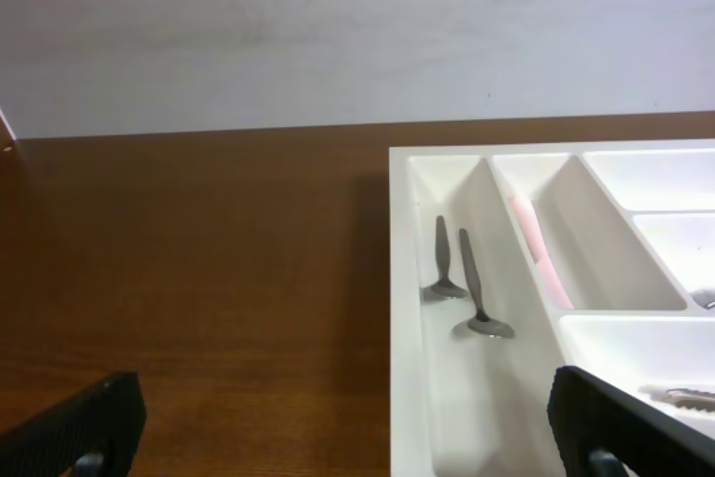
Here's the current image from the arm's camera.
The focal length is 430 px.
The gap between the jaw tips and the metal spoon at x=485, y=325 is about 0.23 metres.
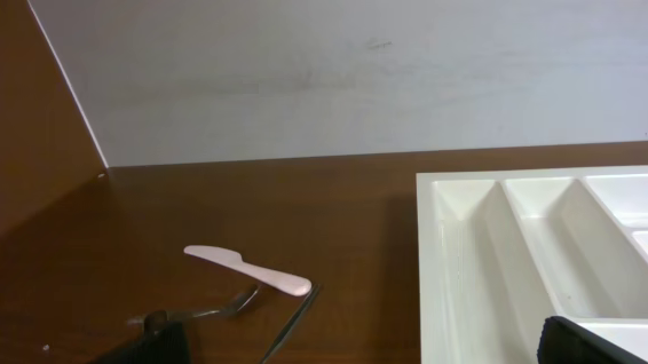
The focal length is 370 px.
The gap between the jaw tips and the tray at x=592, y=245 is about 0.33 metres.
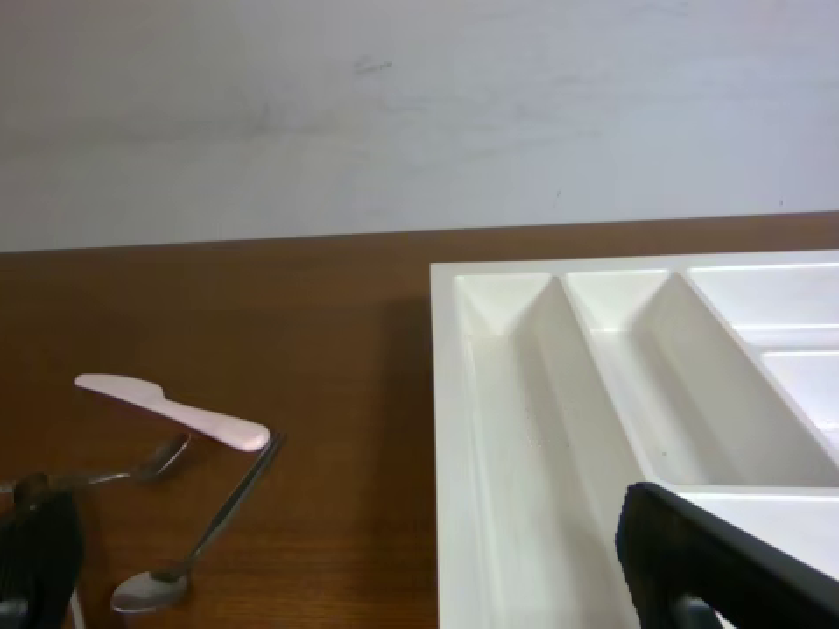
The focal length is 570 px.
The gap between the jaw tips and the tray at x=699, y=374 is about 0.33 metres.
